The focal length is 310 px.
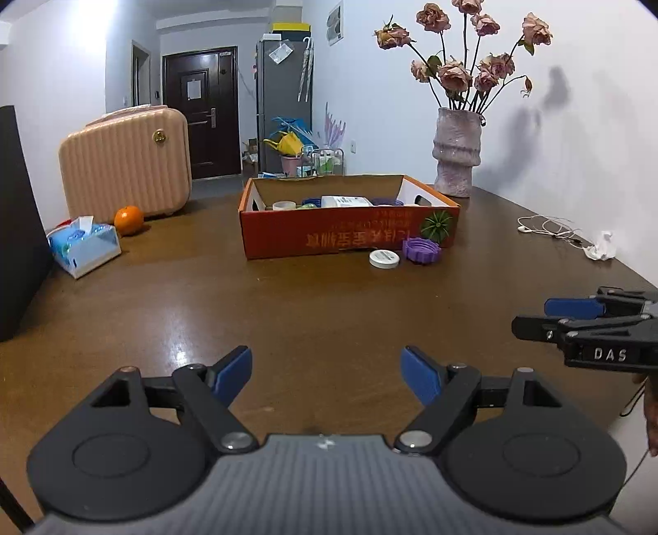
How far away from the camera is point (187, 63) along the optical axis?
3.521 metres

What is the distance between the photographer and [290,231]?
41.3cm

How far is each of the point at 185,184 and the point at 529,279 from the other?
2.219 feet

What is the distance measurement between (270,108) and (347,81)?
3.852 feet

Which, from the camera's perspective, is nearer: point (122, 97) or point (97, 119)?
point (97, 119)

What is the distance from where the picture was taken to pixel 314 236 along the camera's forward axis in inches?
16.64

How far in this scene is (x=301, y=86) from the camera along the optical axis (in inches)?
108.57

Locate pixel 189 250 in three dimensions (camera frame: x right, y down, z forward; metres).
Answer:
(-0.221, -0.037, 0.458)

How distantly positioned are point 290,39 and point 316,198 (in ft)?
9.898

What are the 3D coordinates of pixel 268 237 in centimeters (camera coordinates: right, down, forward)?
(-8.1, -5.0, 41.1)

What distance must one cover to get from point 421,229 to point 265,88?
9.782 feet

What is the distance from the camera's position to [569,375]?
0.224 meters

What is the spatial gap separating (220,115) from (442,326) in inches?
193.01

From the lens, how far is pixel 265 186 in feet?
1.948

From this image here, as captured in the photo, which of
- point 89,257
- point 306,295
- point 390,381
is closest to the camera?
point 390,381

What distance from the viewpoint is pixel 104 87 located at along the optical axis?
1.773 m

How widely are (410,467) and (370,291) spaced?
31.4cm

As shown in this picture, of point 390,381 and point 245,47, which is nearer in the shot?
point 390,381

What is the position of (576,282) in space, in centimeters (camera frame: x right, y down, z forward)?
(40.7, 1.4, 38.1)

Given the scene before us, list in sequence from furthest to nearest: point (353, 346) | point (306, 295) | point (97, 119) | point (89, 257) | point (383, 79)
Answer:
1. point (383, 79)
2. point (97, 119)
3. point (89, 257)
4. point (306, 295)
5. point (353, 346)

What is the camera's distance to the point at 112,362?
23.9 cm

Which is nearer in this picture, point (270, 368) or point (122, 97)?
point (270, 368)

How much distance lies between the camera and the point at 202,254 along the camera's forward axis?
0.443 meters
